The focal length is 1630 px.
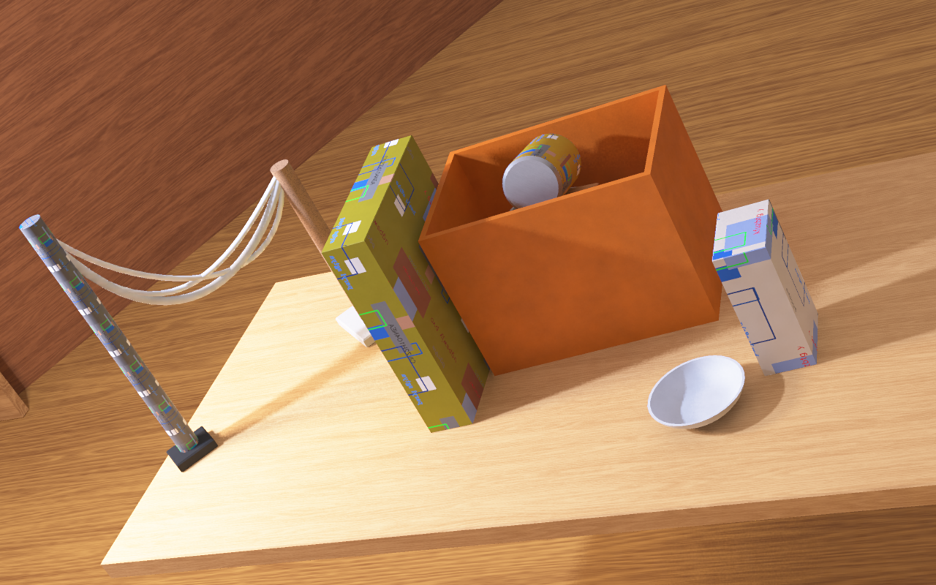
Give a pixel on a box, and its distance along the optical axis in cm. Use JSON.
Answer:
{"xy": [765, 287], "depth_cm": 174.6}

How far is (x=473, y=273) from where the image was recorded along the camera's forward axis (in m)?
1.969

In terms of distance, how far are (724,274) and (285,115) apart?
2.913 metres

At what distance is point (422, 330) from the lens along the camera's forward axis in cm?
193.5

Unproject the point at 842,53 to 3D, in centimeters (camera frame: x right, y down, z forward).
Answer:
(85.2, -54.4, 370.7)

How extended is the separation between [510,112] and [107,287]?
2253 millimetres

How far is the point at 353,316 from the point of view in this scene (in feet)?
7.596

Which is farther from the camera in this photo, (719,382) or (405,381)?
(405,381)

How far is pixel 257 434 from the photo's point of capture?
2.206 meters

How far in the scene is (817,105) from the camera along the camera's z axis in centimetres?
357.4

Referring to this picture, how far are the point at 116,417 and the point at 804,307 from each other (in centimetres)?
240.8

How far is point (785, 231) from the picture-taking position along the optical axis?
2029 mm

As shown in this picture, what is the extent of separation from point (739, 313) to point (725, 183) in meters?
1.750

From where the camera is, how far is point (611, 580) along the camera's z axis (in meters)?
2.667

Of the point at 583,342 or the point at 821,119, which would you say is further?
the point at 821,119

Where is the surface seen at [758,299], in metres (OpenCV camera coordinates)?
(0.314, 0.008, 1.757)

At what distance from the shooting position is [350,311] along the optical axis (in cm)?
232.9

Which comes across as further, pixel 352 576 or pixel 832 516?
pixel 352 576
